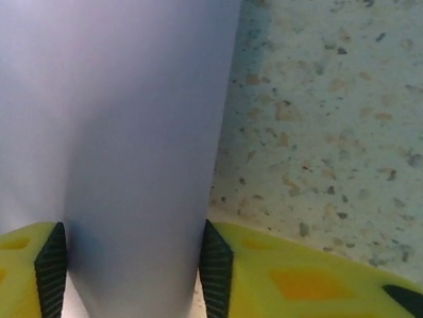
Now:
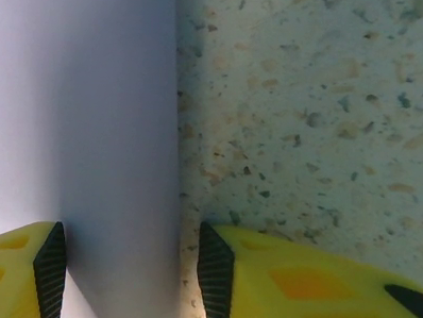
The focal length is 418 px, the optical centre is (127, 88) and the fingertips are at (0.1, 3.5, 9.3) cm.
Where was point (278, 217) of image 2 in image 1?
[349, 240]
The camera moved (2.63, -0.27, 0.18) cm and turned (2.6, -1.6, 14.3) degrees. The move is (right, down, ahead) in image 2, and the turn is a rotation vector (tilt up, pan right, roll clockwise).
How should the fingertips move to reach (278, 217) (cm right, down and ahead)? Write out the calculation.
In image 1: (349, 240)
Lens distortion: small
Without the rotation = (349, 240) rotated by (-2.6, 1.6, -14.3) degrees = (402, 201)
Parallax in x = 402 - 278 = 124 px
Pixels from centre = 402 - 127 = 275 px
Depth = (focal length * move right - pixels from centre * move ahead) / parallax = (418 * 2.63 - 275 * 0.18) / 124 = (1099.34 - 49.5) / 124 = 1049.84 / 124 = 8.5 cm
Right of the camera = (x - centre x) * depth / focal length = (278 - 127) * 8.5 / 418 = 3.1 cm
Down from the camera = (y - centre y) * depth / focal length = (217 - 88) * 8.5 / 418 = 2.6 cm
Offset = (right, down, depth) - fingertips = (3.1, 2.6, 8.5) - (0.1, 3.5, 9.3) = (3.0, -0.9, -0.8) cm
If I closed now, would that point be between the fingertips? maybe
